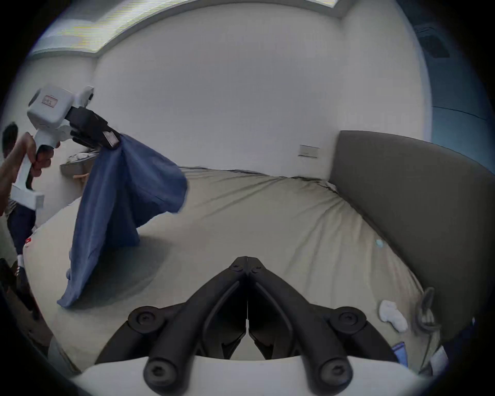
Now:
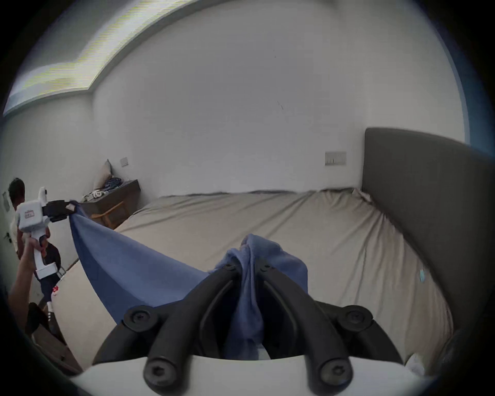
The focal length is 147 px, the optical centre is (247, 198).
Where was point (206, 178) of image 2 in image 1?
[190, 152]
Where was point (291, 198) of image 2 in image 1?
[265, 178]
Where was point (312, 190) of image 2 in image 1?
[284, 176]
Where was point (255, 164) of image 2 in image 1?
[237, 145]
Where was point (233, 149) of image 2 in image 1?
[220, 129]
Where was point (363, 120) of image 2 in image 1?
[338, 124]
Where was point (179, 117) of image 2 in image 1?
[177, 94]
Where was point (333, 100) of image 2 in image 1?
[314, 102]
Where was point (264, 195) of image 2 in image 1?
[240, 173]
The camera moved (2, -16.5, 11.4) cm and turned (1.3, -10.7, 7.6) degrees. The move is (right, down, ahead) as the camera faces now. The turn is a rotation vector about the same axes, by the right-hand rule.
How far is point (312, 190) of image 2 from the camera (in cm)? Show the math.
Match in image 1: (284, 176)
Lens distortion: small
Corrected for the turn = (284, 176) rotated by (-1.3, 10.7, -7.6) degrees = (311, 171)
Shift in y = 171 − 190 = -19 px
Pixels from centre = 171 − 198 = -27 px
Depth = (focal length × move down − pixels from centre × move ahead) / shift = (147 × (-16.5) − (-27) × 11.4) / (-19) = (-2425.5 − (-307.8)) / (-19) = -2117.7 / (-19) = 111.5 cm
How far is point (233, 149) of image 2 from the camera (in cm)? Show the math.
Match in image 1: (220, 129)
Lens distortion: too large to triangulate
Estimated depth ≈ 108.4 cm
